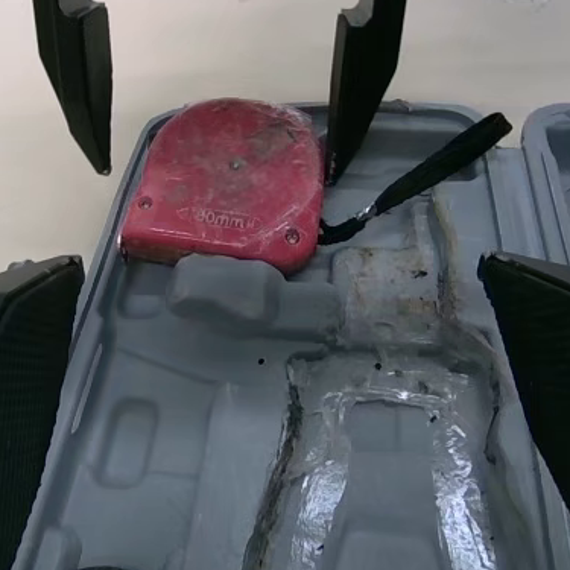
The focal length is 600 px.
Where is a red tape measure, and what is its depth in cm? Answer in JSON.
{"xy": [225, 184], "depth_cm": 18.8}
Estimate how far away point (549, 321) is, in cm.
8.1
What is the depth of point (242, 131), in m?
0.200
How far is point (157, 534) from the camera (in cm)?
14.3
